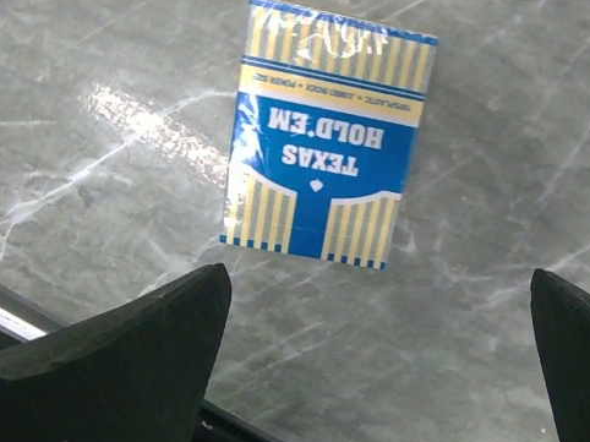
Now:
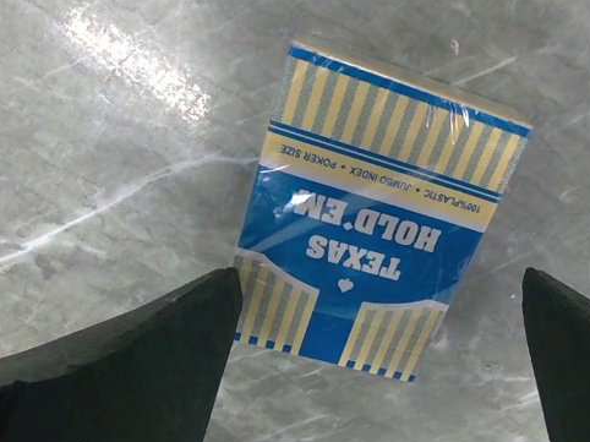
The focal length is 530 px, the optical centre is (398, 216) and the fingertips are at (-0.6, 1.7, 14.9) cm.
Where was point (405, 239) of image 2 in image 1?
[356, 139]
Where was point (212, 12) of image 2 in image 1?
out of view
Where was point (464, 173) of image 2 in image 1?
[392, 79]
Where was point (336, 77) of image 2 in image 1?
[284, 16]
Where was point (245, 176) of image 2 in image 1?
[233, 106]
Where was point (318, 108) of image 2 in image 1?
[276, 41]
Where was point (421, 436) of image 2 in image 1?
[405, 341]
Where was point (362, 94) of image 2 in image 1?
[306, 27]
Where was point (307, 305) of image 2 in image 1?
[289, 206]
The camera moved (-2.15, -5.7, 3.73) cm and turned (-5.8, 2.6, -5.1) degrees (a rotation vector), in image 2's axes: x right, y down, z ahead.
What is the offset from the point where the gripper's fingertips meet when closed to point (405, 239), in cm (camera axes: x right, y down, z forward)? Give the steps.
Match in image 1: (356, 139)
Lens distortion: small
Corrected for the turn = (356, 139) rotated by (5.8, -2.6, 5.1) degrees = (340, 78)
Parallax in y = 78 - 239 = -161 px
Pixels from centre = 78 - 216 = -138 px
Depth = (focal length × move down - pixels from centre × move ahead) / parallax = (530 × (-5.7) - (-138) × 3.73) / (-161) = (-3021 - (-514.74)) / (-161) = -2506.26 / (-161) = 15.6 cm
Right of the camera = (x - centre x) × depth / focal length = (405 - 398) × 15.6 / 530 = 0.2 cm
Down from the camera = (y - centre y) × depth / focal length = (239 - 216) × 15.6 / 530 = 0.7 cm
From the fingertips = (right, down, depth) - fingertips = (0.2, 0.7, 15.6) - (-0.6, 1.7, 14.9) = (0.8, -1.0, 0.7) cm
Would the fingertips close on that exact spot? maybe
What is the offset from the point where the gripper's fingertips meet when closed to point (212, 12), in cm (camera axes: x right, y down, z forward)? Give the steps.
Match in image 1: out of view, so can't triangulate
Depth by eye ≈ 13.9 cm
Right of the camera = (x - centre x) × depth / focal length = (212 - 398) × 13.9 / 530 = -4.9 cm
Down from the camera = (y - centre y) × depth / focal length = (12 - 216) × 13.9 / 530 = -5.4 cm
From the fingertips = (right, down, depth) - fingertips = (-4.9, -5.4, 13.9) - (-0.6, 1.7, 14.9) = (-4.3, -7.1, -1.0) cm
Would the fingertips close on that exact spot? no
